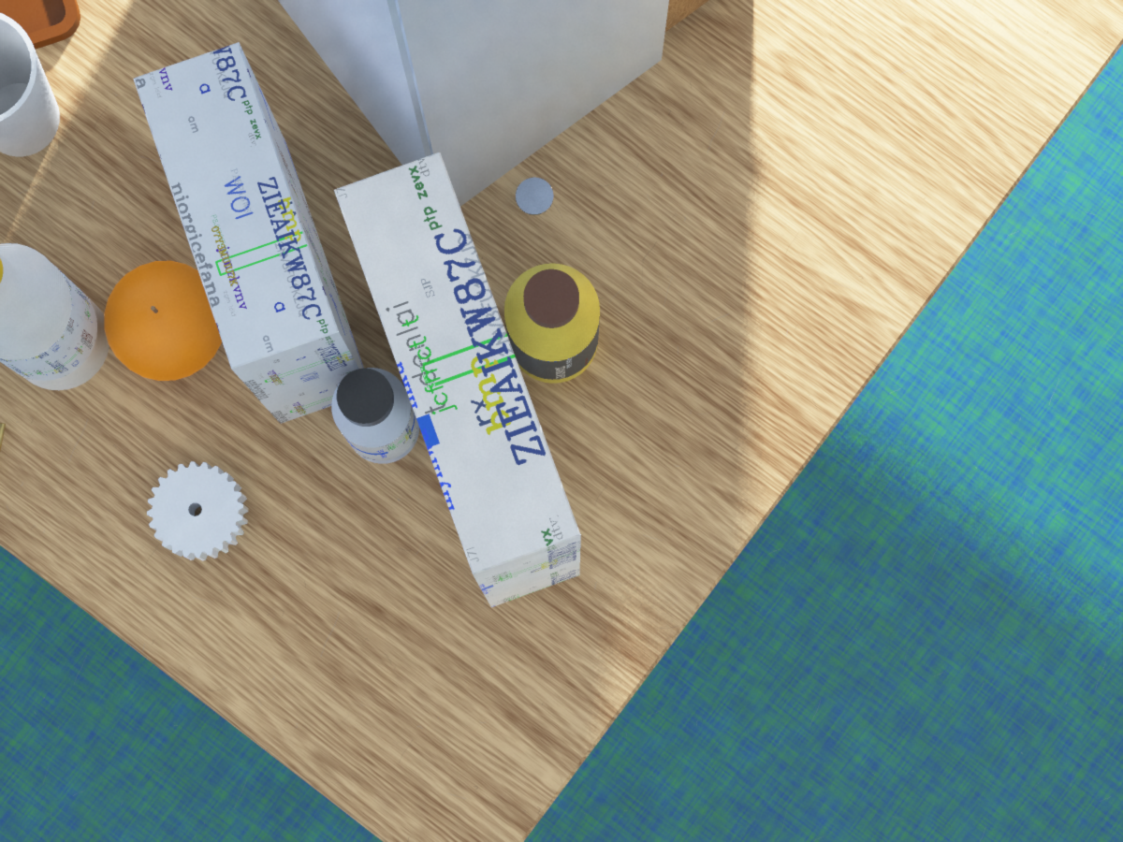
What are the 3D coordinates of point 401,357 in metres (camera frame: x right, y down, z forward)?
(-0.076, -0.030, 1.209)

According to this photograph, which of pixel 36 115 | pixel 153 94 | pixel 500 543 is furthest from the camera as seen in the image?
pixel 36 115

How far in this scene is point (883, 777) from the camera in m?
2.08

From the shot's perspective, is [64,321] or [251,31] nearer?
[64,321]

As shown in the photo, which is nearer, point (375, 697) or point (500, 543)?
point (500, 543)

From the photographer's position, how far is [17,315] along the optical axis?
4.330ft

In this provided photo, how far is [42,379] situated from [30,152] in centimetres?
14.7

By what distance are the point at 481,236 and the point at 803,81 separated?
8.40 inches

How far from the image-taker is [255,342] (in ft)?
4.17

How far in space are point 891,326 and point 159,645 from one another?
1.530 ft

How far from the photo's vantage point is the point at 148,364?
56.50 inches

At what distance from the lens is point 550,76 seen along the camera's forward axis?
4.472 ft

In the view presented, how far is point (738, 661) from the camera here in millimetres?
2098

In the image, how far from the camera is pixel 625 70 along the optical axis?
1471mm

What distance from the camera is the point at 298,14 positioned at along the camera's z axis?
4.776 ft

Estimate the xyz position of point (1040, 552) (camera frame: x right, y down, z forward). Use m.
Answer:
(0.400, 0.110, 2.109)

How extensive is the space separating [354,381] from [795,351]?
0.930 feet
